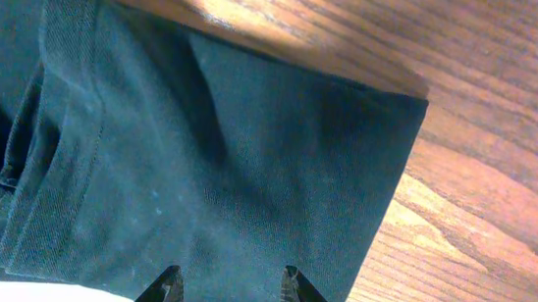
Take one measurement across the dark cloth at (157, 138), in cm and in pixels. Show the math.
True size ≈ 14.5 cm
Edges: (122, 294), (183, 27)
Size in pixels = √((183 - 122)² + (294 - 27)²) = 274 px
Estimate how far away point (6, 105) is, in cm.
16.0
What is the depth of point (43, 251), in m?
0.157
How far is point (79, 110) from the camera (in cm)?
15.0
